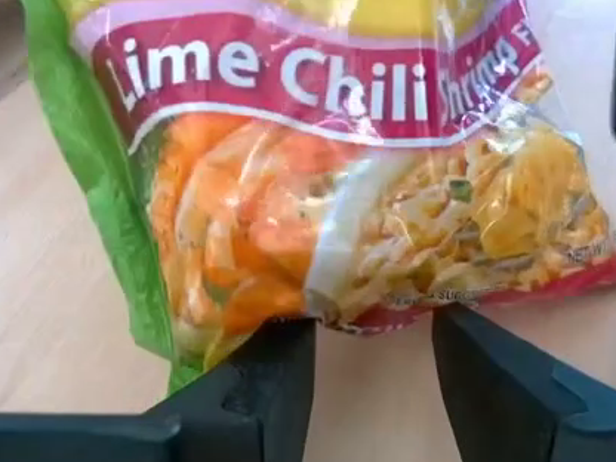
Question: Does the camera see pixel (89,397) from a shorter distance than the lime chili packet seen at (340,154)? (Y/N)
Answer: N

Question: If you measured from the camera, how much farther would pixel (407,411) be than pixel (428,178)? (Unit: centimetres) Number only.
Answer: 3.3

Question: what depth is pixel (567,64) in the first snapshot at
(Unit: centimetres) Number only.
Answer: 18.5

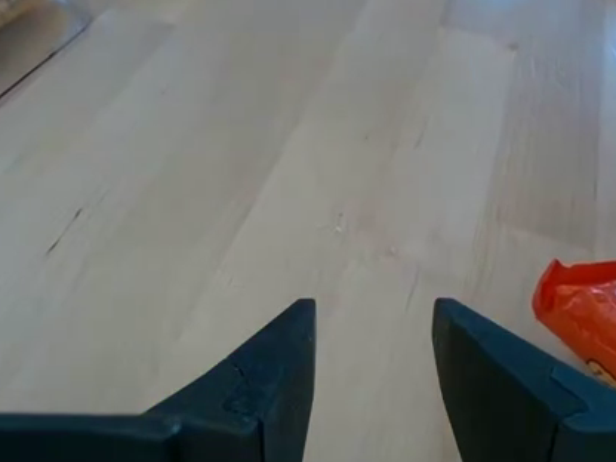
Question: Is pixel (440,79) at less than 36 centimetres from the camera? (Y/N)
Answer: Y

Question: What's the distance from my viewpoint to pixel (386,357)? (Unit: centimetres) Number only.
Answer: 17.3

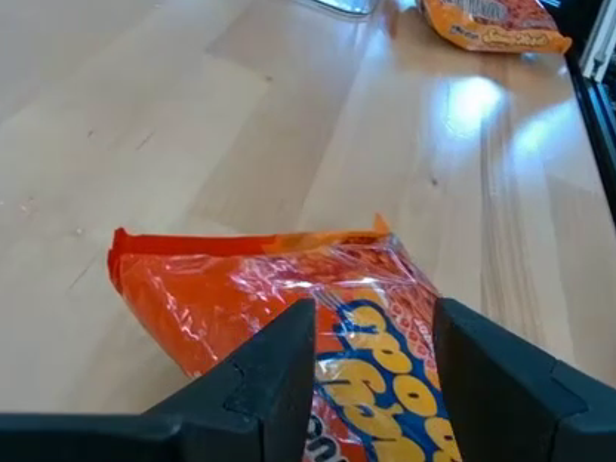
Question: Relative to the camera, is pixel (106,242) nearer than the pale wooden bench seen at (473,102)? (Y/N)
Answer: Y

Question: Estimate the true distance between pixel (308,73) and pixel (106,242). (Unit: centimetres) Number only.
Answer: 18.9

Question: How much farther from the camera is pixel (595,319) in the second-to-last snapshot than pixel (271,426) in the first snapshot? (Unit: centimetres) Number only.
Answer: 7.8

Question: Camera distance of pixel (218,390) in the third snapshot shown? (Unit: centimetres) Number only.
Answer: 6.5

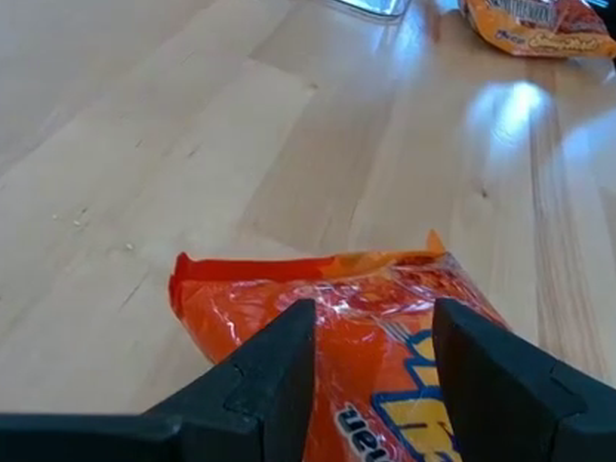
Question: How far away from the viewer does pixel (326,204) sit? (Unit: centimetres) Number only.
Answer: 23.5

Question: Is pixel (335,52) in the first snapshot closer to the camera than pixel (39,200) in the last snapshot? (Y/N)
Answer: Y

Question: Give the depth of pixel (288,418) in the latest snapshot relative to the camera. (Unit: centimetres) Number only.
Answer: 7.3

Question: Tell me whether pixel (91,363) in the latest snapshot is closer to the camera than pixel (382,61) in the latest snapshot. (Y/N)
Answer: Y

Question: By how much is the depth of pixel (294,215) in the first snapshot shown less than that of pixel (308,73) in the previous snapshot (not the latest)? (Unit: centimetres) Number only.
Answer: 24.4

